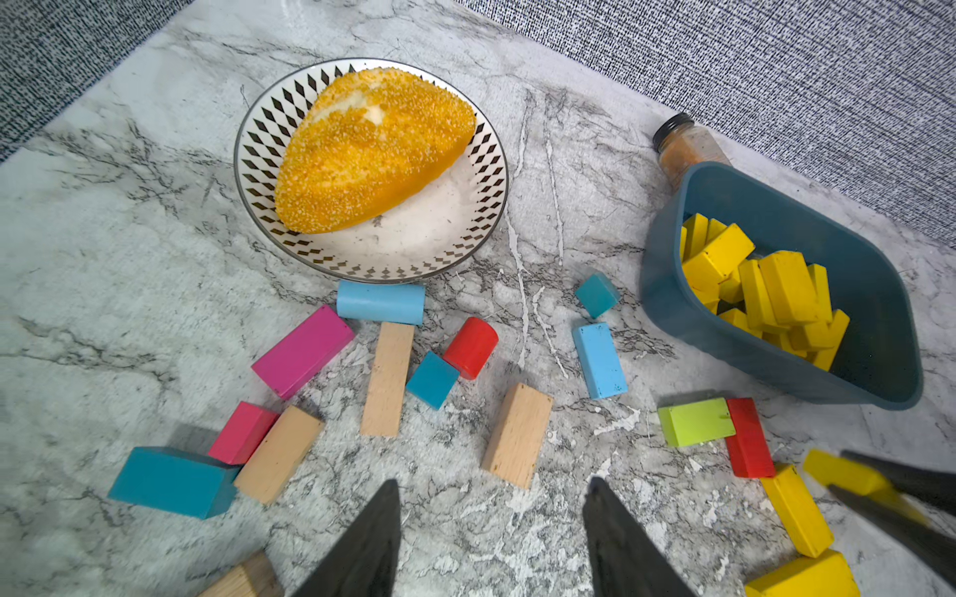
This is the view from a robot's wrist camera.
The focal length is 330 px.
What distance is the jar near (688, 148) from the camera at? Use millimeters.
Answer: around 348 mm
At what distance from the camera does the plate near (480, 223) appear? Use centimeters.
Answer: around 27.6 cm
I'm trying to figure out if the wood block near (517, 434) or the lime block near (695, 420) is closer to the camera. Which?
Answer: the wood block
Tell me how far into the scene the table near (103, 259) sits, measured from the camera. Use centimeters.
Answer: around 23.0 cm
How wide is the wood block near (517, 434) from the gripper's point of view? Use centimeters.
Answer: around 3.4 cm
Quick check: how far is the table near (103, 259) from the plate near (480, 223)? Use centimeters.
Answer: around 26.6 cm
